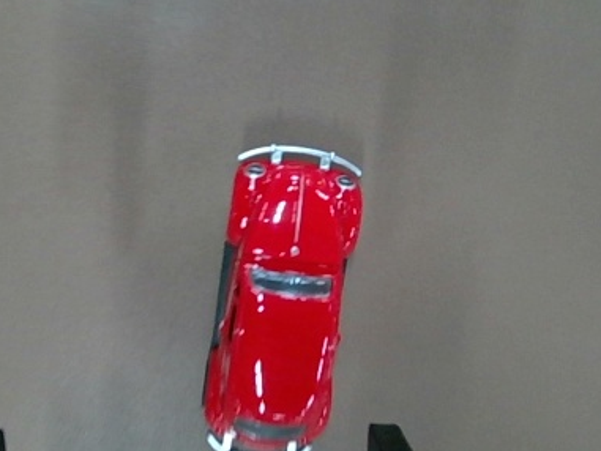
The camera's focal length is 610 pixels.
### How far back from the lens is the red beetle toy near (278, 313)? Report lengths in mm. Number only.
197

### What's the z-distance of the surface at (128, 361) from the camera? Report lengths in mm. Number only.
225

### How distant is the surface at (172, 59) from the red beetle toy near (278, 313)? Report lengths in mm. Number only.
95

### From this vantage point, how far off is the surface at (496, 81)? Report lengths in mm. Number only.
227

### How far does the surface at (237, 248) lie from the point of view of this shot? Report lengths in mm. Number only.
206

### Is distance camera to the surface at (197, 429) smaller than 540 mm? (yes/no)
yes

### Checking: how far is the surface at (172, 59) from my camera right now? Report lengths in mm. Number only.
210

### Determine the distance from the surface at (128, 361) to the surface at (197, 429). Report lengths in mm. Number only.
38

